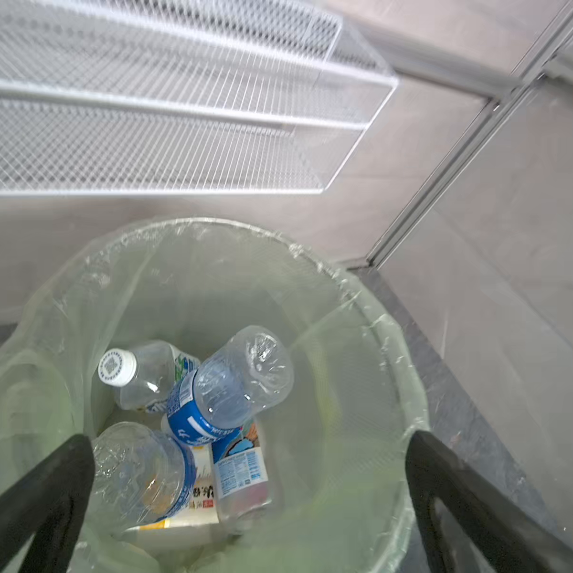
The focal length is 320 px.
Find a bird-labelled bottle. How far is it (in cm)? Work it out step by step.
Pixel: (239, 383)
Edge pixels: (203, 362), (249, 418)
Size in the image = √((249 - 203)² + (418 - 362)²) = 72 px
Actual size ≈ 6.3 cm
Depth = focal length · actual size / size in the image = 320 · 6.3 / 72 = 28.0 cm
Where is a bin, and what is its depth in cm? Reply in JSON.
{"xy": [179, 281], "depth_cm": 31.8}
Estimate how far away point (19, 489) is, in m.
0.071
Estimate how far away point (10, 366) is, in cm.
17.1
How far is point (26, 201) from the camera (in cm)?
37.4
